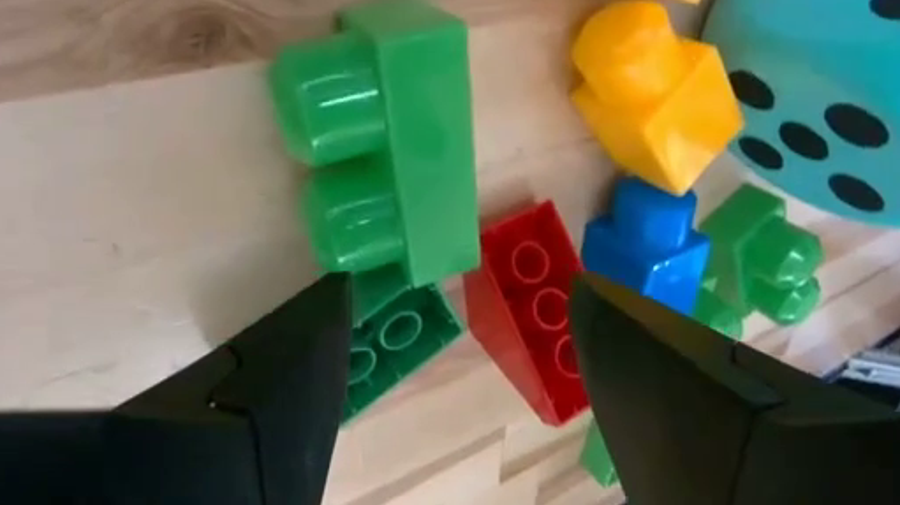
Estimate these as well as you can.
Prompt: If a laser dot intended for the cyan dotted die at (x=842, y=29) fell on the green brick at (x=372, y=99), would the dot be off to the right or left of where it should be?
Response: left

Prompt: If tape were laid horizontally from the left edge of the picture, which would it reach using less tape, the cyan dotted die at (x=842, y=29) or the green brick at (x=372, y=99)?
Response: the green brick

